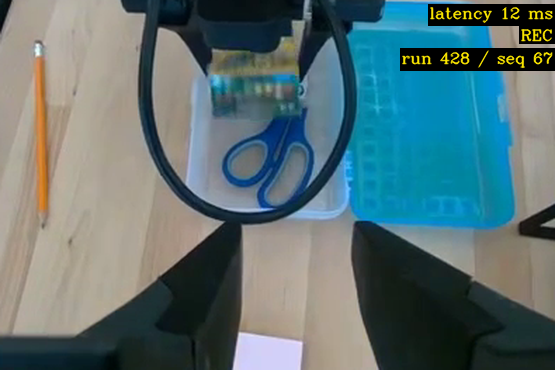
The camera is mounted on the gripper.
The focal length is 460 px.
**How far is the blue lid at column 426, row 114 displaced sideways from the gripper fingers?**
right: 156 millimeters

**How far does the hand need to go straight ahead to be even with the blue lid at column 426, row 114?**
about 322 millimeters

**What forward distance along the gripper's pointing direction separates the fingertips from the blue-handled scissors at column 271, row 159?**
about 291 millimeters

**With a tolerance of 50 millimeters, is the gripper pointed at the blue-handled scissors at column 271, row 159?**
no

